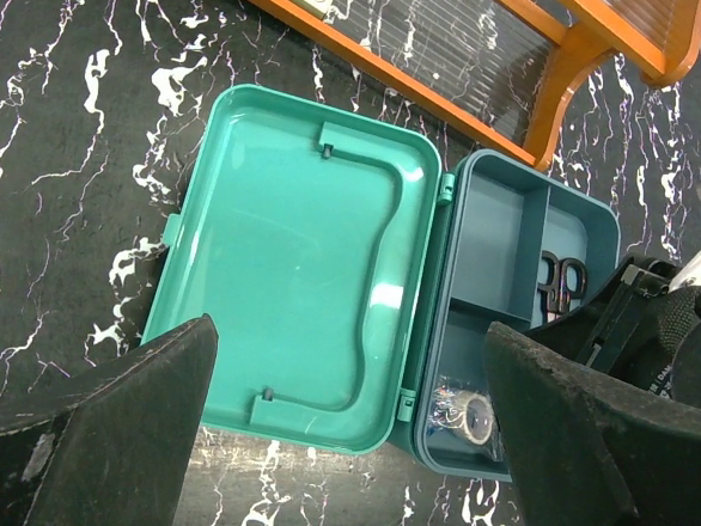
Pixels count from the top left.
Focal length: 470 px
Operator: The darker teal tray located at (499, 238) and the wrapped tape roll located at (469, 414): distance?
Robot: 13.1 cm.
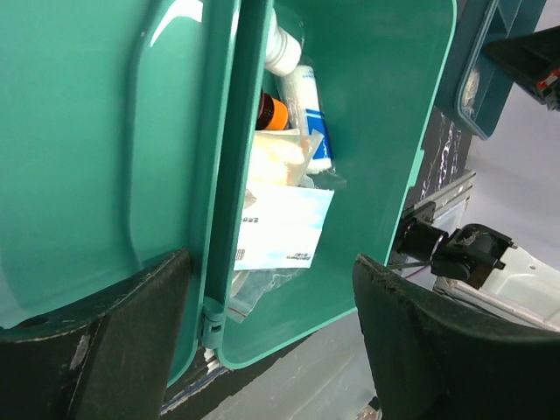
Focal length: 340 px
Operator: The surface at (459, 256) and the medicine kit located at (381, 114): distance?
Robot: 34.5 cm.
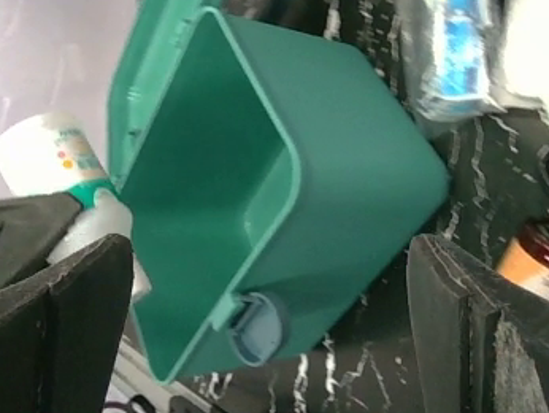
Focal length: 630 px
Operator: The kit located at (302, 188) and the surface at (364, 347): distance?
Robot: 18.0 cm.
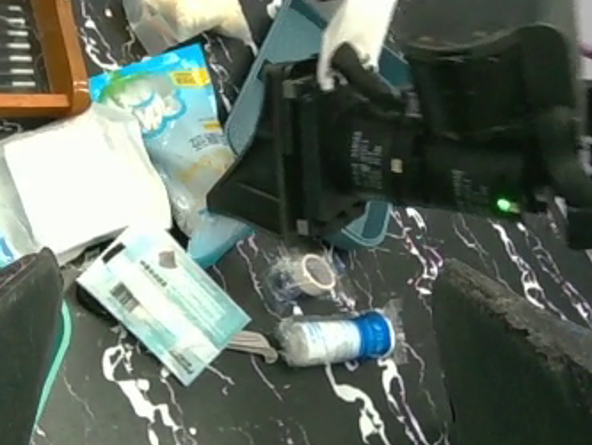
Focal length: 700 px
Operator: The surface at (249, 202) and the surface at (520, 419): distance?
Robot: 32.9 cm.
